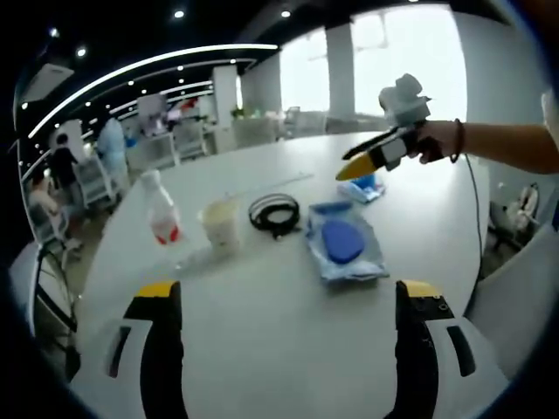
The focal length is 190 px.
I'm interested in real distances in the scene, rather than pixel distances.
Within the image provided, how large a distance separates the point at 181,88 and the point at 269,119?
5182 mm

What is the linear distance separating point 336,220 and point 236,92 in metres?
5.59

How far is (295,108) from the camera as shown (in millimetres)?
2695

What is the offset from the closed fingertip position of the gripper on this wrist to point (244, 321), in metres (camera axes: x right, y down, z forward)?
(-0.052, 0.102, 0.079)

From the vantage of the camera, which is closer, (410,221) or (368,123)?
(410,221)

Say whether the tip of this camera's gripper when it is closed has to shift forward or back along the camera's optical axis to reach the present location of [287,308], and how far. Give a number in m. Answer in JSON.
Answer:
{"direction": "forward", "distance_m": 0.097}

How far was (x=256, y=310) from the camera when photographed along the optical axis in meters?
0.22

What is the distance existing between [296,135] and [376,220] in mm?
2398

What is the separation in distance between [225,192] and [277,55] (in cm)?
475.9

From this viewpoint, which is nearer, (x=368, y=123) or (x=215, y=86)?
(x=368, y=123)

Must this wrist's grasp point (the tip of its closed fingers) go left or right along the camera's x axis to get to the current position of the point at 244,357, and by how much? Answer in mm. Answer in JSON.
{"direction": "left", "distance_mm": 47}

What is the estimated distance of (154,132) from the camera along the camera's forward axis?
229.1 cm

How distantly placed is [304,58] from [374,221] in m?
3.98

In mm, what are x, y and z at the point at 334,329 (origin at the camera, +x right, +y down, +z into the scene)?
(60, 155, 187)

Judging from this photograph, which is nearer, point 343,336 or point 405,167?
point 343,336

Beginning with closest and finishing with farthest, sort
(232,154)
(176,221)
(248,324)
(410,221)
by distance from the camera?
1. (248,324)
2. (176,221)
3. (410,221)
4. (232,154)

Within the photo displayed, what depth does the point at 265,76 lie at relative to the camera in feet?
14.01

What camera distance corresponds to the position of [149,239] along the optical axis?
0.35 metres

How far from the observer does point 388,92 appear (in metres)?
0.20

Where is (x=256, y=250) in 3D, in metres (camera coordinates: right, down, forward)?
(-0.055, 0.082, 0.326)

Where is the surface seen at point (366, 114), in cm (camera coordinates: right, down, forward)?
(115.7, -131.0, 229.9)

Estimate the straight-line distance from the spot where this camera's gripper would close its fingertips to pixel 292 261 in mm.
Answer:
179

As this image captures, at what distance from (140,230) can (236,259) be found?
0.32 metres

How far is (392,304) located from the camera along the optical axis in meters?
0.20

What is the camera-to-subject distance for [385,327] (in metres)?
0.17

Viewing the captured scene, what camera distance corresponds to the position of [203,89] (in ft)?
15.94

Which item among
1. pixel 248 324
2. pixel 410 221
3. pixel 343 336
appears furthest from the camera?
pixel 410 221
